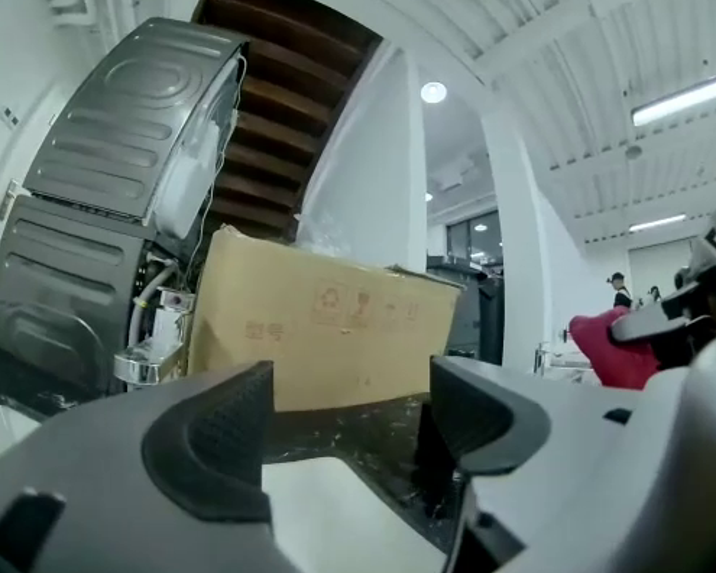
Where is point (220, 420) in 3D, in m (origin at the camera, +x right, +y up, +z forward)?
(-0.039, -0.039, 0.053)

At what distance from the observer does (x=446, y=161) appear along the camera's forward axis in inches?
109.19

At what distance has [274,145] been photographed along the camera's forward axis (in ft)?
4.813

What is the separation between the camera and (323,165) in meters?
1.757

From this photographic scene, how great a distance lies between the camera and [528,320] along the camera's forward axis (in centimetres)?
106.9

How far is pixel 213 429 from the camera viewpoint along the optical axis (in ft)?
0.161

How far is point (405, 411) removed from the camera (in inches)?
15.05

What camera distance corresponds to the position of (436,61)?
973 mm

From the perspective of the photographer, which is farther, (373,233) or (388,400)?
(373,233)

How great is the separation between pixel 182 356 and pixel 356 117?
1871 millimetres

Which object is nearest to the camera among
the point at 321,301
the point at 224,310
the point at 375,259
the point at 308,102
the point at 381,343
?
the point at 224,310

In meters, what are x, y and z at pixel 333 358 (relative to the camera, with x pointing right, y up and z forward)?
(-0.041, -0.123, 0.367)

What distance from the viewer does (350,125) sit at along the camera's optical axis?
150.1 centimetres

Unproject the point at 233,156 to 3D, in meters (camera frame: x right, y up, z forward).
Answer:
(-1.002, 1.011, 1.412)

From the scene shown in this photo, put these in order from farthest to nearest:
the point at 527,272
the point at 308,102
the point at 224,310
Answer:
the point at 308,102, the point at 527,272, the point at 224,310

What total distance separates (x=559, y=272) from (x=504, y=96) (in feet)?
12.292

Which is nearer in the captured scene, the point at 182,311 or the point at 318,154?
the point at 182,311

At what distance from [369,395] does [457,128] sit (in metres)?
3.005

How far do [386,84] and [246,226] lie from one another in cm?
178.2

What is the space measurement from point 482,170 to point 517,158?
6.782 feet

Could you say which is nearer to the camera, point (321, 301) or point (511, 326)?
point (321, 301)

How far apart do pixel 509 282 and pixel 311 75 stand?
191.9 cm

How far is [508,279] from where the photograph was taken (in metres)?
1.198
